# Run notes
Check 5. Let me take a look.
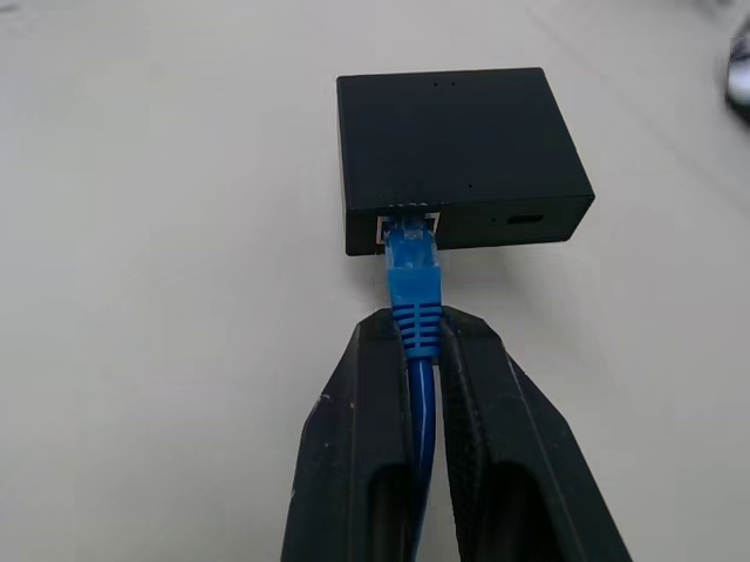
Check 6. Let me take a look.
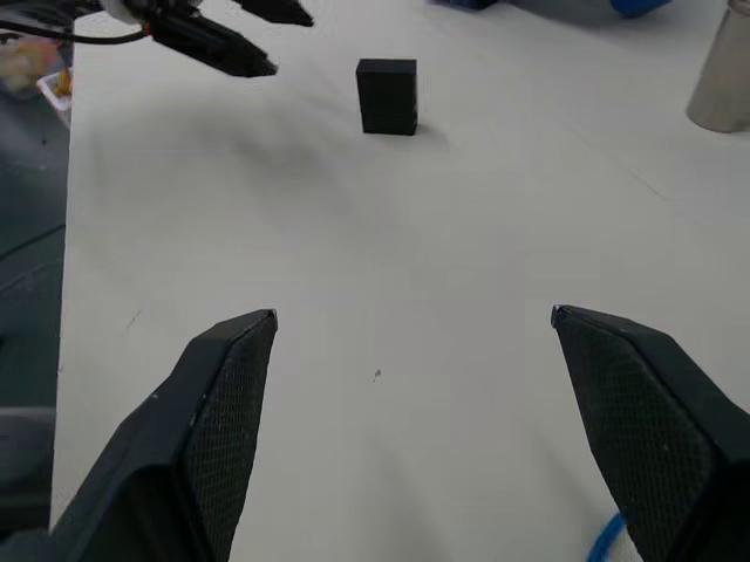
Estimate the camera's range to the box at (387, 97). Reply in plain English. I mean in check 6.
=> Estimated at 343 mm.
